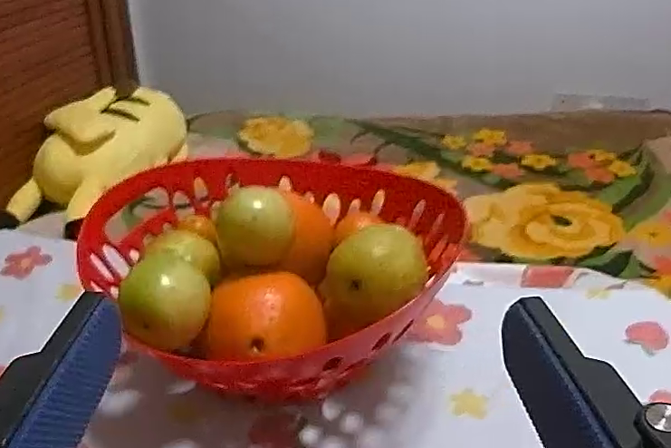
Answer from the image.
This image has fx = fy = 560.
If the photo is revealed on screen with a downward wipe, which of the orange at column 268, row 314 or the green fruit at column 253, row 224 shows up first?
the green fruit

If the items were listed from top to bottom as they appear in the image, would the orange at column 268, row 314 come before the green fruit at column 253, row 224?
no

